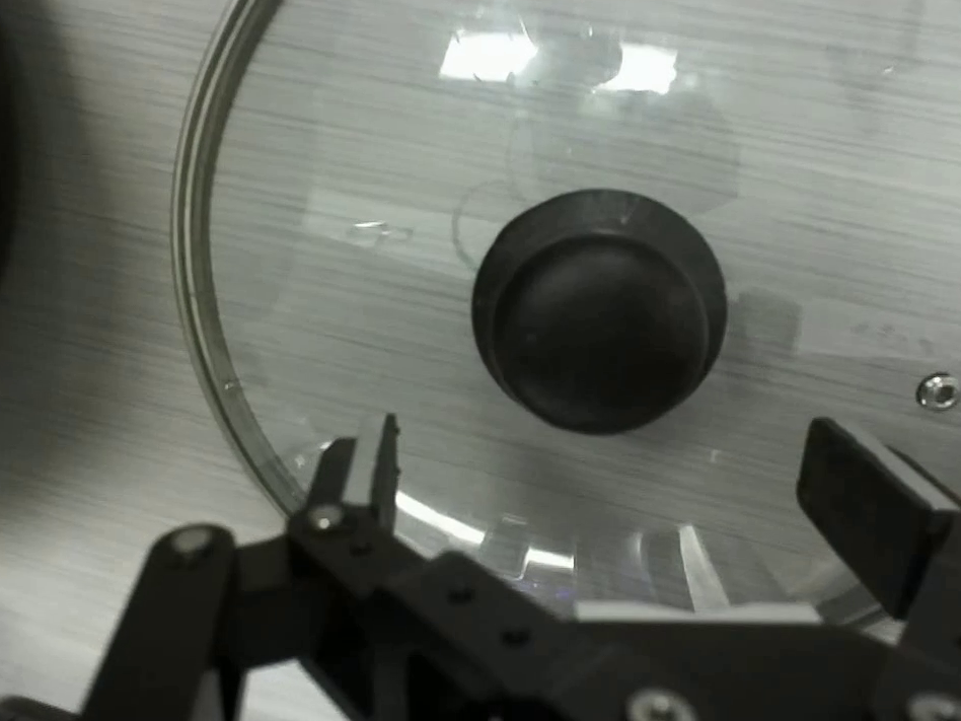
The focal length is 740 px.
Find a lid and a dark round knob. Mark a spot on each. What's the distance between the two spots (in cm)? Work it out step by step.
Lid: pixel (619, 227), depth ≈ 15.7 cm
Dark round knob: pixel (601, 283), depth ≈ 15.3 cm
Offset across the image ≈ 1.3 cm
Depth offset = 15.7 − 15.3 = 0.4 cm
Distance = √(offset across the image² + depth offset²) = √(1.3² + 0.4²) = 1.4 cm
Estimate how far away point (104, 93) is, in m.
0.221
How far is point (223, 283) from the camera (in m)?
0.232
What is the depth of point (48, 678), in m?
0.301
